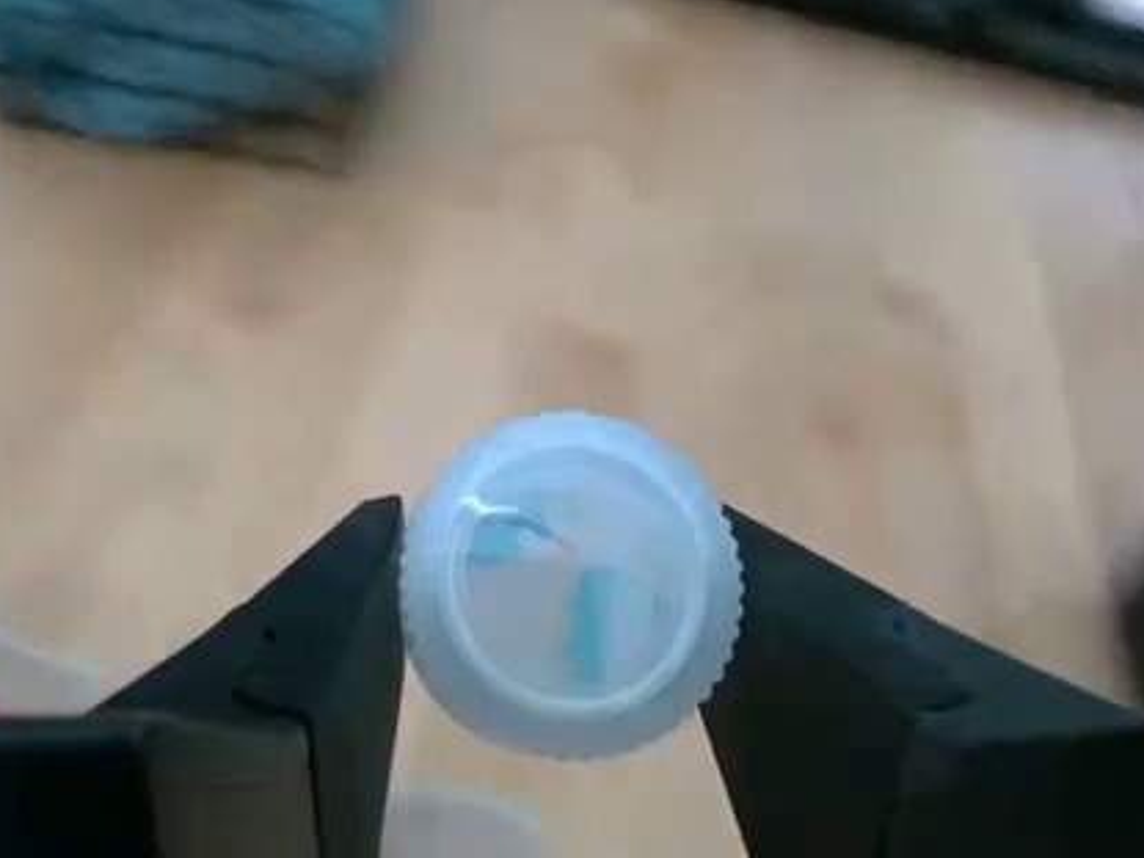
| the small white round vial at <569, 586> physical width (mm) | 32 |
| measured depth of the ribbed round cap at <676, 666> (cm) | 7.9 |
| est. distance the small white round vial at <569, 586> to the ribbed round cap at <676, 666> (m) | 0.012 |
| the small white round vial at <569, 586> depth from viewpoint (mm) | 80 |
